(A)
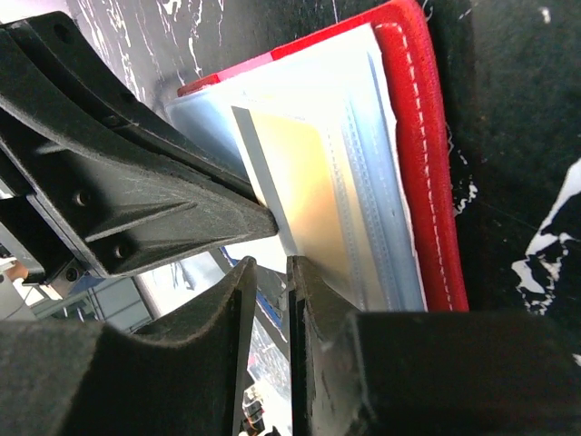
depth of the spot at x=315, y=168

106 mm

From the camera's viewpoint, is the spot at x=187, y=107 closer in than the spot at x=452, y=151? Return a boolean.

false

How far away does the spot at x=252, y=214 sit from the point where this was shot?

144 mm

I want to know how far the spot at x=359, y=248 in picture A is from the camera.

107 mm

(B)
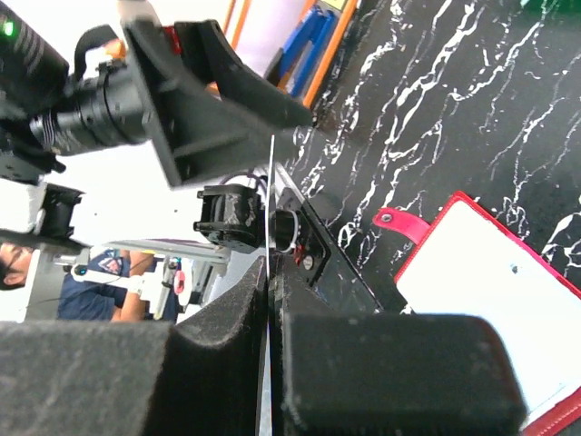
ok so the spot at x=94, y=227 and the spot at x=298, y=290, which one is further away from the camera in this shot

the spot at x=94, y=227

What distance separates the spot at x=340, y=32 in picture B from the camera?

501 mm

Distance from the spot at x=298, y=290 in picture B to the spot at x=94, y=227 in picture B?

472 mm

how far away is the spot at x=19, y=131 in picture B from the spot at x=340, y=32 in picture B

411 mm

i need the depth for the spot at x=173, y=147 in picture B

225 mm

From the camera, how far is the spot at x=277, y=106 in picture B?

318 mm

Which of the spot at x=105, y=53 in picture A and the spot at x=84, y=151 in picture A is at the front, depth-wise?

the spot at x=84, y=151 in picture A

